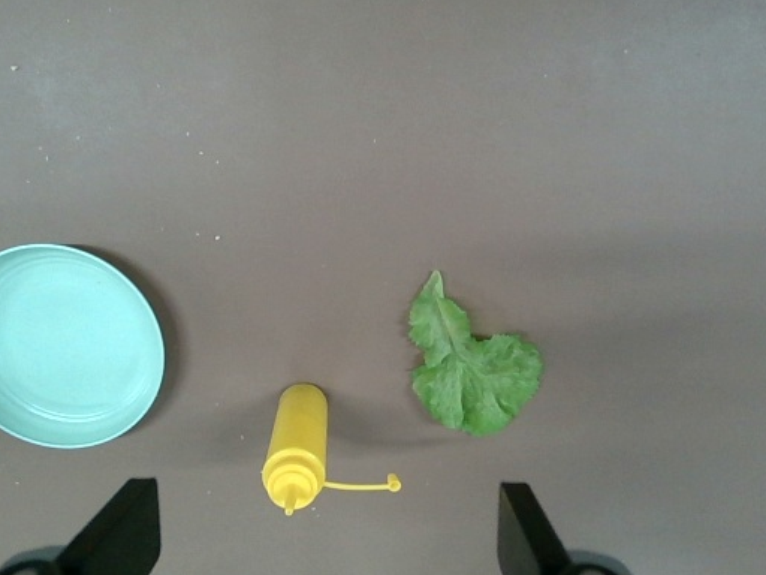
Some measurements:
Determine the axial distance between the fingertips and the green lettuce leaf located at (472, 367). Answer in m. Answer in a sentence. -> For the fingertips to be even with the green lettuce leaf located at (472, 367), the arm must advance 0.384 metres.
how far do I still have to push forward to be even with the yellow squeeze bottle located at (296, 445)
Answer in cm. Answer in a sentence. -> The forward offset of the yellow squeeze bottle located at (296, 445) from the gripper's fingertips along the approach axis is 27.9 centimetres.
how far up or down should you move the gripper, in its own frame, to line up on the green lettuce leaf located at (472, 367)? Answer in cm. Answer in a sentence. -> In gripper coordinates, the vertical correction needed to align with the green lettuce leaf located at (472, 367) is 6.5 centimetres down.
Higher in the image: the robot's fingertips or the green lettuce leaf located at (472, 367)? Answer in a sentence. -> In the image, the green lettuce leaf located at (472, 367) appears higher than the robot's fingertips.
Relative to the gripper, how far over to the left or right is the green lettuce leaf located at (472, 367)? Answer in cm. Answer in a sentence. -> With respect to the gripper tips, the lateral displacement of the green lettuce leaf located at (472, 367) is 10.9 centimetres to the right.
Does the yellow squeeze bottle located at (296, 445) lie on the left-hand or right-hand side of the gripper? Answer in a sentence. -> Measured against the claw, the yellow squeeze bottle located at (296, 445) lies left.
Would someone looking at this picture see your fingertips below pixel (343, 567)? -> No.
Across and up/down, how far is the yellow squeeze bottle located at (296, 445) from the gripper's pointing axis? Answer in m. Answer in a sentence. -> The in-plane displacement from the gripper axis to the yellow squeeze bottle located at (296, 445) amounts to 0.046 metres to the left and 0.099 metres down.
